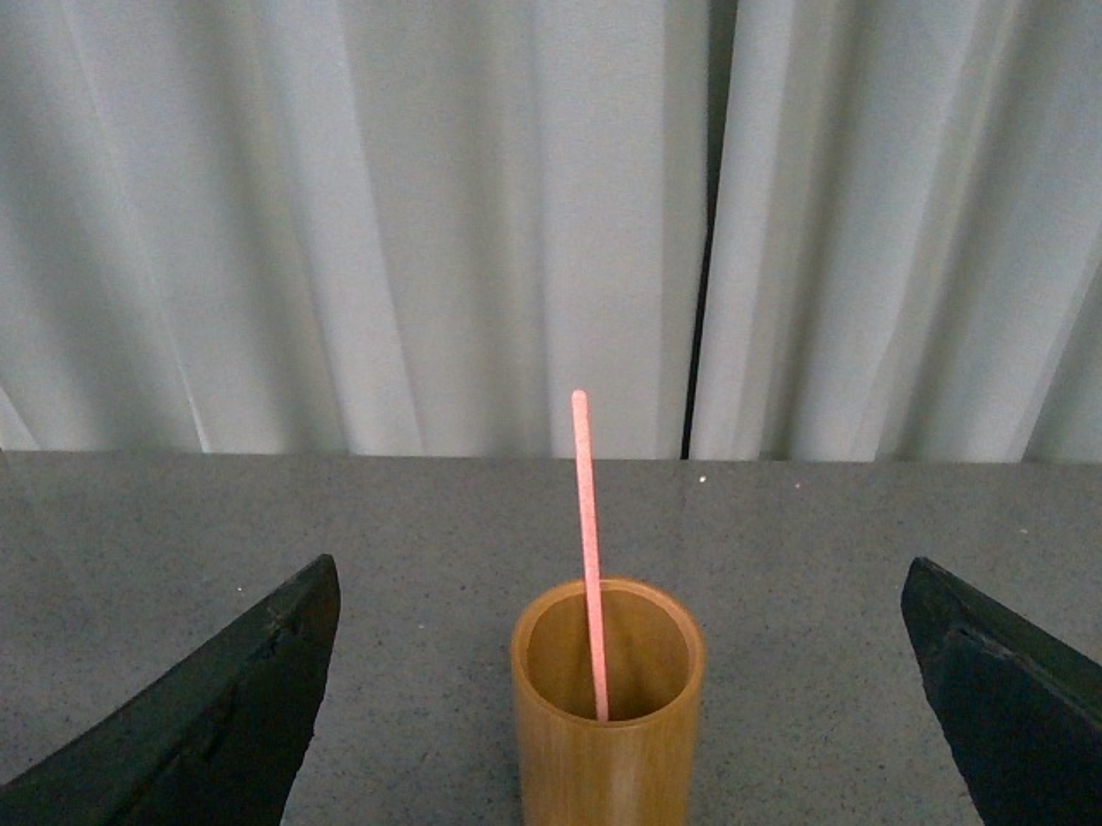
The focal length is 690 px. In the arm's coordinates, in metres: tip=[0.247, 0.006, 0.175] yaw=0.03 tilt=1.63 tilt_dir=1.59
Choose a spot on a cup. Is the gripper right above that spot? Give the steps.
Cup: at (622, 773)
Going straight down, the gripper lands: below the picture
Error right in the picture ≈ 0.014 m
Error up in the picture ≈ 0.095 m
Picture right, in the arm's axes = (cos(yaw), sin(yaw)) = (cos(0.03), sin(0.03)) = (1.000, 0.030)
Picture up, in the arm's axes = (-sin(yaw), cos(yaw)) = (-0.030, 1.000)
Move = error right × picture right + error up × picture up = 0.014 × (1.000, 0.030) + 0.095 × (-0.030, 1.000) = (0.011, 0.095) m
Goal = tip + move = (0.247, 0.006) + (0.011, 0.095) = (0.258, 0.101) m
Length of the move = √(0.011² + 0.095²) = 0.096 m
Lined up (within 0.02 m)? 0.096 ≥ 0.02, so no
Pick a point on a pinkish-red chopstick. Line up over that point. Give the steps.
Pinkish-red chopstick: at (582, 443)
Going straight down, the gripper lands: below the picture
Error right in the picture ≈ 0.004 m
Error up in the picture ≈ 0.190 m
Picture right, in the arm's axes = (cos(yaw), sin(yaw)) = (cos(0.03), sin(0.03)) = (1.000, 0.030)
Picture up, in the arm's axes = (-sin(yaw), cos(yaw)) = (-0.030, 1.000)
Move = error right × picture right + error up × picture up = 0.004 × (1.000, 0.030) + 0.190 × (-0.030, 1.000) = (-0.002, 0.190) m
Goal = tip + move = (0.247, 0.006) + (-0.002, 0.190) = (0.245, 0.196) m
Length of the move = √((-0.002)² + 0.190²) = 0.190 m
Lined up already (within 0.02 m)? 0.190 ≥ 0.02, so no
